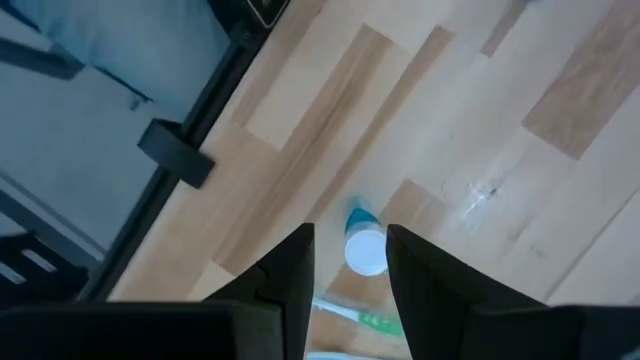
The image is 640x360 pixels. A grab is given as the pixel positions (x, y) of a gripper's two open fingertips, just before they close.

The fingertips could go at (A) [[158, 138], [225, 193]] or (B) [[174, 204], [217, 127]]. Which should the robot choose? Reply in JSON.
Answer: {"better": "B", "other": "slips"}

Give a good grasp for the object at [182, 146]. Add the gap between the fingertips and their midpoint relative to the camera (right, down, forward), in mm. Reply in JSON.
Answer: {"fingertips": [[170, 202], [214, 127]], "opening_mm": 68, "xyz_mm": [-98, -12, 249]}

